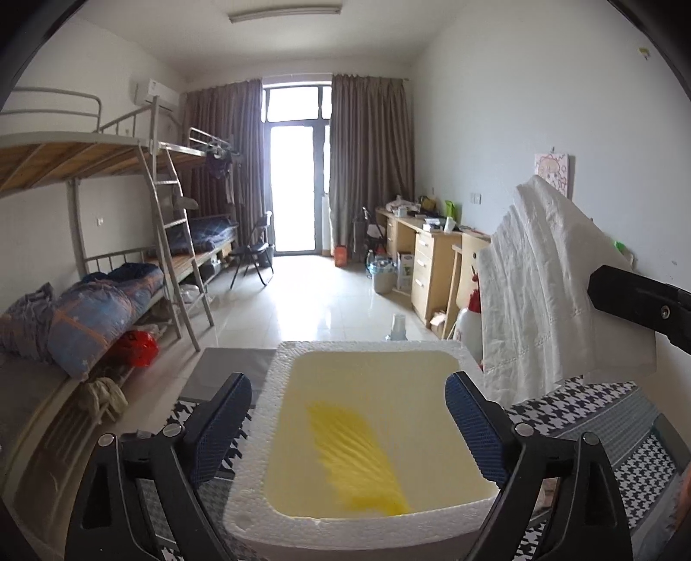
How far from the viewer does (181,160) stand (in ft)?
6.378

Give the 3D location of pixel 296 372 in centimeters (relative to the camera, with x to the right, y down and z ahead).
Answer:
(-4.1, 5.8, 20.7)

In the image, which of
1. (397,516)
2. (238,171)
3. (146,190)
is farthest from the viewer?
(238,171)

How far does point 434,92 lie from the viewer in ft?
7.509

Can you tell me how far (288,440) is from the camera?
0.503ft

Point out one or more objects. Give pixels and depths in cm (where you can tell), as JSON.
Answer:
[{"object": "white foam box", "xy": [259, 487], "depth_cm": 10.8}, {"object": "cloth", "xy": [543, 284], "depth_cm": 9.1}, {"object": "houndstooth-covered table", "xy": [604, 409]}]

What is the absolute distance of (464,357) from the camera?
21.5 cm

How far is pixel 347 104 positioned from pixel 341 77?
0.466m

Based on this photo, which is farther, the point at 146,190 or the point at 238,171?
the point at 238,171

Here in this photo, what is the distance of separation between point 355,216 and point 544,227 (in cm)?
358.4

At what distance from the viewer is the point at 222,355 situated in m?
0.466

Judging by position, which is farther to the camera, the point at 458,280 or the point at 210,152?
the point at 210,152

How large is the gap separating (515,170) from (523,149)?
17.8 centimetres

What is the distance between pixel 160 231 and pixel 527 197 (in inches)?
69.32

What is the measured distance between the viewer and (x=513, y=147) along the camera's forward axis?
1.369m

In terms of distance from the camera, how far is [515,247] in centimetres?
11.8

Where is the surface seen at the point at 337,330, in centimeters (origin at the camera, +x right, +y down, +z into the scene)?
(-8.0, 23.1, 201.9)

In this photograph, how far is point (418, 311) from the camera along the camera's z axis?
2176 mm
